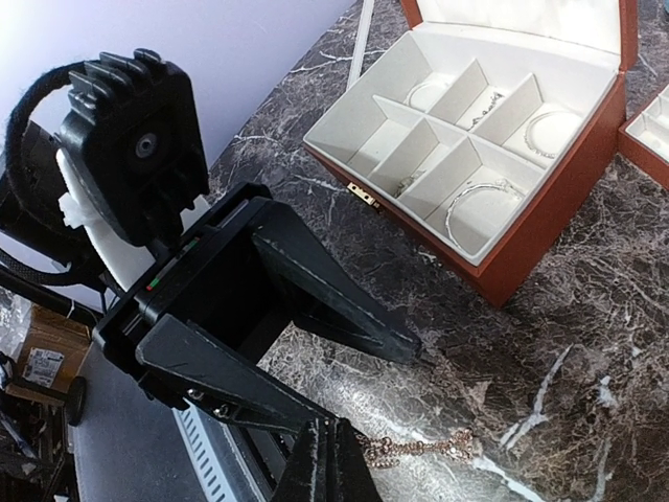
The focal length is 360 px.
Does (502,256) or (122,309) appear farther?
(502,256)

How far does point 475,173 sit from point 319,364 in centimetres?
19.9

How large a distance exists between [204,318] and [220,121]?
60.0 cm

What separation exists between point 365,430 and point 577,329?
6.14 inches

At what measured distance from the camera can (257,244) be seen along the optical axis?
140 millimetres

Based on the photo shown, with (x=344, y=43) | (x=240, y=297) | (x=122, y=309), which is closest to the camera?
(x=122, y=309)

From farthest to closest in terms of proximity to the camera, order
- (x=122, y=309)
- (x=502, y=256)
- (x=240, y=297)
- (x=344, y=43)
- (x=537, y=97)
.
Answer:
(x=344, y=43) > (x=537, y=97) > (x=502, y=256) > (x=240, y=297) > (x=122, y=309)

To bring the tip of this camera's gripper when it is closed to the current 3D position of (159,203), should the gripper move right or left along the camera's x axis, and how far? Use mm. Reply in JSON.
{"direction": "left", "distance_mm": 48}

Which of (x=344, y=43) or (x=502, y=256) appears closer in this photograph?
(x=502, y=256)

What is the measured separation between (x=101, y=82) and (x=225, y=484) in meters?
0.332

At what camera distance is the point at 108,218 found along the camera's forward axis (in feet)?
0.288

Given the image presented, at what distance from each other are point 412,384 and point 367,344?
0.369 ft

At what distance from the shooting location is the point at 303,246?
0.133 m

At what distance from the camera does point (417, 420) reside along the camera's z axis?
212 millimetres

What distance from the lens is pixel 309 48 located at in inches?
24.36

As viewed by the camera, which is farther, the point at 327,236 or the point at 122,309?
the point at 327,236

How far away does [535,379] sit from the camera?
0.178 m

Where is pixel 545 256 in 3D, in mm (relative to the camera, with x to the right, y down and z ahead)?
(145, 3, 206)

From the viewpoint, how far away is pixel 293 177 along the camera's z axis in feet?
1.419

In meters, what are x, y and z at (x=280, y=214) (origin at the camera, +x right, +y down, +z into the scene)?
(-0.018, -0.015, 0.141)

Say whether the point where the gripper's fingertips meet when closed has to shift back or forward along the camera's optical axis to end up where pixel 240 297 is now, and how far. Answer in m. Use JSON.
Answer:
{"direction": "forward", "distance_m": 0.056}

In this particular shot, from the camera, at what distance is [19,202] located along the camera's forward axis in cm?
10.5

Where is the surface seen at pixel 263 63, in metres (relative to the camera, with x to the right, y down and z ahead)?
(-0.120, -0.373, 0.636)

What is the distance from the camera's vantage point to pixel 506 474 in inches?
6.32

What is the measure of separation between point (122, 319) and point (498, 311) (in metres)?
0.212

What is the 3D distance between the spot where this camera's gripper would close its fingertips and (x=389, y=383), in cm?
15.6

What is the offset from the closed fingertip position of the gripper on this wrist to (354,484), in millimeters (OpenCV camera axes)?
(6, -5, -31)
